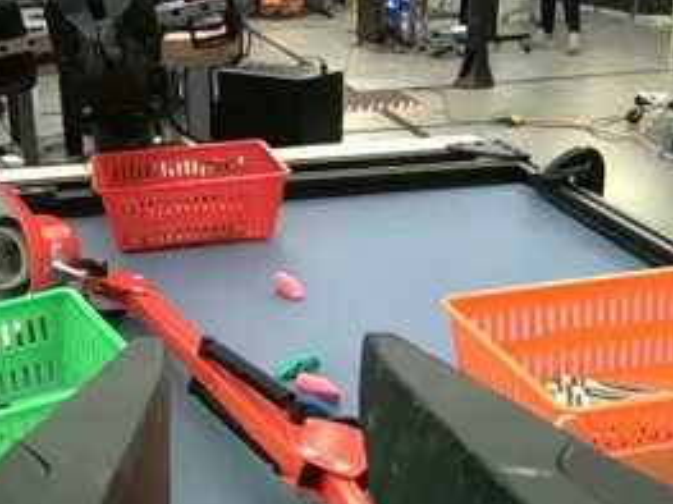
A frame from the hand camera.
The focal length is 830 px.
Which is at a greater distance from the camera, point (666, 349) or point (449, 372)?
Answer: Point (666, 349).
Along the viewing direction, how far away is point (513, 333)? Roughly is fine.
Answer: 45 centimeters.
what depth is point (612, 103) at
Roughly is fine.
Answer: 437 centimeters.
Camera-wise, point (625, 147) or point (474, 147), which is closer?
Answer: Point (474, 147).
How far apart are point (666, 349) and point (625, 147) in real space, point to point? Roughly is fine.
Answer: 407 centimeters.
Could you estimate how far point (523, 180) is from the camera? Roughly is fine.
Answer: 81 centimeters.
